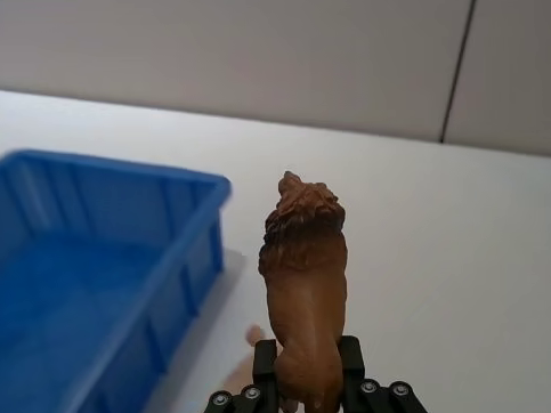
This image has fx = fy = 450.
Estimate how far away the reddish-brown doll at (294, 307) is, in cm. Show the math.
Real size ~ 2.8 cm
Edge pixels: (267, 307), (344, 309)
Apparent size = sqrt((344 - 267)**2 + (309 - 307)**2) = 77 px
Distance = focal length * real size / apparent size = 450 * 2.8 / 77 = 16.4 cm
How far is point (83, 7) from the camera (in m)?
0.544
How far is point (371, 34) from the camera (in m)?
0.486
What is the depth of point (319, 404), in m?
0.149
